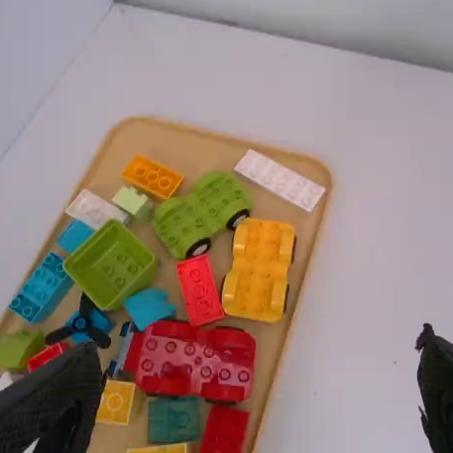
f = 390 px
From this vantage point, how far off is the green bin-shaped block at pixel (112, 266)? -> Roughly 36.6 cm.
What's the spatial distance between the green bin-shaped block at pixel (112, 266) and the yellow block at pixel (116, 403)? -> My estimate is 12.0 cm.
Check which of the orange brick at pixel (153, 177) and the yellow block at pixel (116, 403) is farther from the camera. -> That's the orange brick.
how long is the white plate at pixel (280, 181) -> About 9.5 cm.
